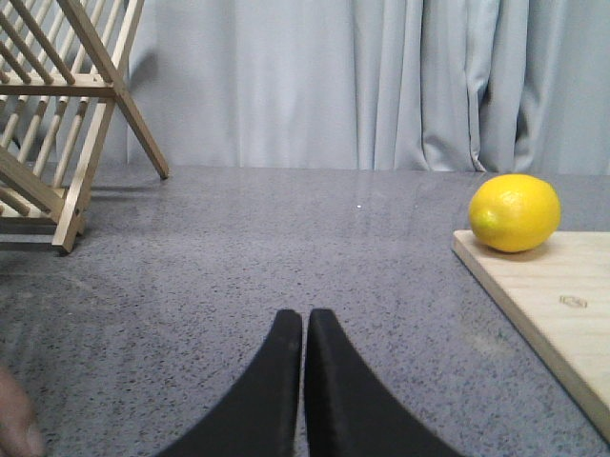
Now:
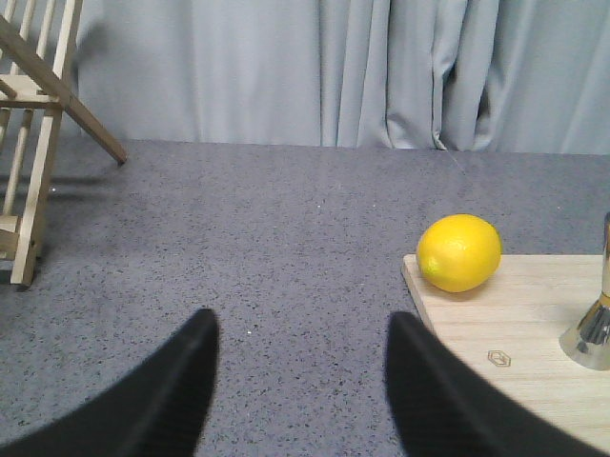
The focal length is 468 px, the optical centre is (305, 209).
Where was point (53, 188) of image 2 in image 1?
[98, 193]
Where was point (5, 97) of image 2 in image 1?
[64, 83]
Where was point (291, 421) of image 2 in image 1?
hidden
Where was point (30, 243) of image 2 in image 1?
[75, 210]
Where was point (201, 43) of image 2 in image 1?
[244, 70]
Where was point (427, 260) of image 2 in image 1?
[481, 213]
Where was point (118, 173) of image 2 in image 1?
[161, 184]
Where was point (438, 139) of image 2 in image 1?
[477, 159]
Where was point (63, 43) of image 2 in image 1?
[120, 45]
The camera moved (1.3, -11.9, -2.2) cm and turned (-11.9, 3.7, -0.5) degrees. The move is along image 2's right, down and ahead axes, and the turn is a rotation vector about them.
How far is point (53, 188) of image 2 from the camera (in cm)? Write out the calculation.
Match in image 1: (98, 193)
Lens distortion: small
With the camera's turn undone = (98, 193) rotated by (11.9, -3.7, 0.5) degrees = (54, 89)
Parallax in y = 89 - 188 = -99 px
Pixels from centre = 89 - 209 = -120 px
Depth = (focal length * move down - pixels from centre * move ahead) / parallax = (468 * (-11.9) - (-120) * (-2.2)) / (-99) = (-5569.2 - 264) / (-99) = -5833.2 / (-99) = 58.9 cm
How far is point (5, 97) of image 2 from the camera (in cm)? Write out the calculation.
Match in image 1: (64, 83)
Lens distortion: small
With the camera's turn undone = (64, 83) rotated by (11.9, -3.7, 0.5) degrees = (3, -39)
Parallax in y = -39 - 97 = -136 px
Pixels from centre = -39 - 209 = -248 px
Depth = (focal length * move down - pixels from centre * move ahead) / parallax = (468 * (-11.9) - (-248) * (-2.2)) / (-136) = (-5569.2 - 545.6) / (-136) = -6114.8 / (-136) = 45.0 cm
